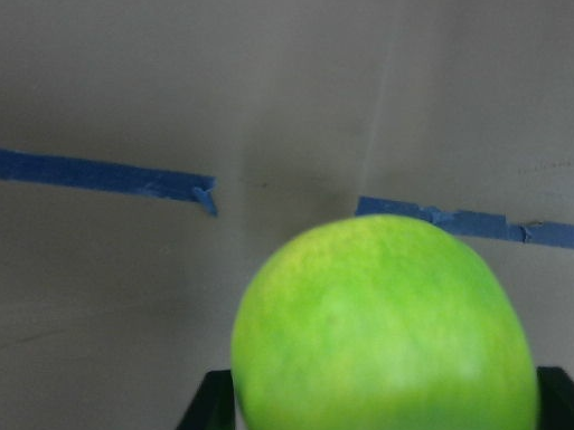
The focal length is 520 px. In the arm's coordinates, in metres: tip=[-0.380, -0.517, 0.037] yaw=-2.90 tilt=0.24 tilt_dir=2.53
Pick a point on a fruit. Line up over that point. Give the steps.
Fruit: pixel (380, 351)
Going straight down, the gripper lands at: (381, 381)
Offset right in the image ≈ -0.005 m
Offset up in the image ≈ 0.024 m
Image right, in the arm's axes = (cos(yaw), sin(yaw)) = (cos(-2.90), sin(-2.90)) = (-0.971, -0.239)
Image up, in the arm's axes = (-sin(yaw), cos(yaw)) = (0.239, -0.971)
Move = offset right * image right + offset up * image up = -0.005 * (-0.971, -0.239) + 0.024 * (0.239, -0.971) = (0.011, -0.022) m
Target = tip + move = (-0.380, -0.517) + (0.011, -0.022) = (-0.369, -0.539) m
Distance to move = sqrt(0.011^2 + (-0.022)^2) = 0.025 m
Already lined up (within 0.02 m)? 0.025 >= 0.02, so no
